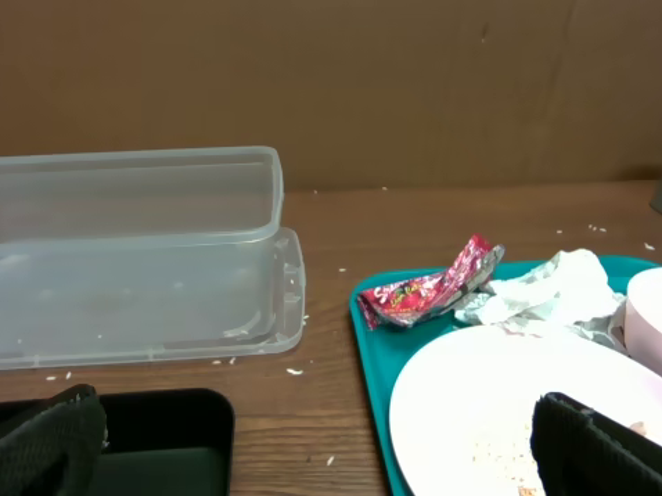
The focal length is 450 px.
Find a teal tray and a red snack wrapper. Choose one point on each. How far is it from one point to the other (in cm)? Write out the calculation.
Teal tray: pixel (388, 344), depth ≈ 34.9 cm
Red snack wrapper: pixel (403, 304), depth ≈ 36.4 cm
Gap across the image ≈ 3.3 cm
Depth gap = 36.4 − 34.9 = 1.5 cm
Straight-line distance = √(gap across the image² + depth gap²) = √(3.3² + 1.5²) = 3.6 cm
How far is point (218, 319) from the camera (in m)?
0.376
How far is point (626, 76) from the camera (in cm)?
56.5
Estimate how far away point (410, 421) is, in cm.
27.0
